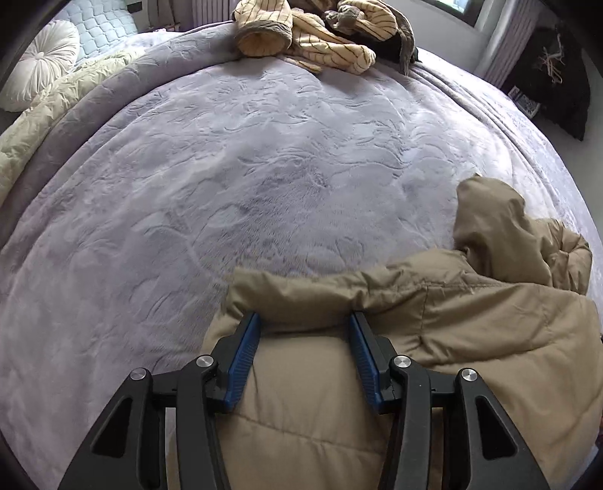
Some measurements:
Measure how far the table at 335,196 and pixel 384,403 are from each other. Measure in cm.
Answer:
not found
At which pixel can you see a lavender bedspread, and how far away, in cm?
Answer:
245,169, 18.5 cm
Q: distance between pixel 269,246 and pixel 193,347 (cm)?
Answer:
approx. 8.3 cm
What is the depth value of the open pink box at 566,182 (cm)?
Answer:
not visible
